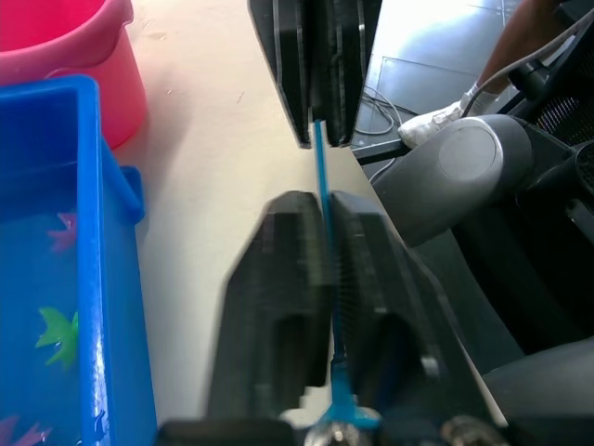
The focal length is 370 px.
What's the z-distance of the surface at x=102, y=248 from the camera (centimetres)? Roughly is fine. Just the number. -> 15
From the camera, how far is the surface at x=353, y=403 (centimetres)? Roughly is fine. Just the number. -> 7
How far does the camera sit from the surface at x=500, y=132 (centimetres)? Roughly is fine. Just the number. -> 38
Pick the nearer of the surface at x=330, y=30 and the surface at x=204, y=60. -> surface at x=330, y=30
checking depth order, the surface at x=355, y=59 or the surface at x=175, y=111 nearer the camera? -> surface at x=355, y=59
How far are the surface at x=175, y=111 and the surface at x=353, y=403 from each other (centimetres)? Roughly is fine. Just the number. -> 28
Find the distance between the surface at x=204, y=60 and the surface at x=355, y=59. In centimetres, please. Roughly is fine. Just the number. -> 28
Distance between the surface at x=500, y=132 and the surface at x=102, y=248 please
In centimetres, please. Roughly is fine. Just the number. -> 39
